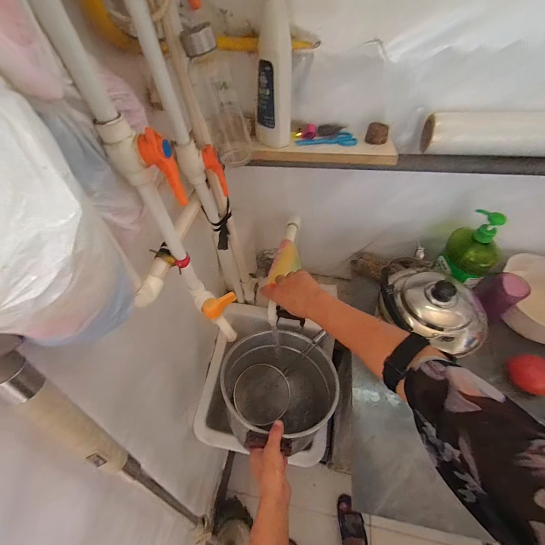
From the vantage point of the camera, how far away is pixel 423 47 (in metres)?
0.43

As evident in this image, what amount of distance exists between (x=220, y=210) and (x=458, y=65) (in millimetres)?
480

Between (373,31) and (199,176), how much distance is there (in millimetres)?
364

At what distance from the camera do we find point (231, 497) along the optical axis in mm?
1088

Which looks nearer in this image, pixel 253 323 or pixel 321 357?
pixel 321 357

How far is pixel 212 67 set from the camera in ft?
1.13

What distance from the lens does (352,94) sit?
0.50 metres

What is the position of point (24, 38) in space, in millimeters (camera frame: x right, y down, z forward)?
(-137, -130, 147)

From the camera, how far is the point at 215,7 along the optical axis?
0.43 metres

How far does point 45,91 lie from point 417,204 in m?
0.77

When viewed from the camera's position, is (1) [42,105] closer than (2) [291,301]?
Yes

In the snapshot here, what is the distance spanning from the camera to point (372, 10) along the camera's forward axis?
41.0cm

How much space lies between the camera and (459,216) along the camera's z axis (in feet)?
2.30

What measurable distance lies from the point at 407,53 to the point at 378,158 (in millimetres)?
165

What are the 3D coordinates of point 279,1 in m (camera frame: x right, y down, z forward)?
(0.010, -0.395, 0.385)

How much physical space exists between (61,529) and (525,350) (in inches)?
37.80

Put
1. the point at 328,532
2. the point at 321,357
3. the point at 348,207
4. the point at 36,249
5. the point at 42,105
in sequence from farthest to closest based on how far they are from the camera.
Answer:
the point at 328,532 → the point at 348,207 → the point at 321,357 → the point at 42,105 → the point at 36,249

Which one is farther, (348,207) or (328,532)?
(328,532)

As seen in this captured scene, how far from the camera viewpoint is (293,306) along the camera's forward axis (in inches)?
18.11

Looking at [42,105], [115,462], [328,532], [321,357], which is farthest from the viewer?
[328,532]

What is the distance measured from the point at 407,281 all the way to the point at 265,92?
0.49 m

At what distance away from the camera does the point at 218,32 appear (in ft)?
1.52

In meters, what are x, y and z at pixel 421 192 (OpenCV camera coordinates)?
(0.387, -0.208, 0.687)
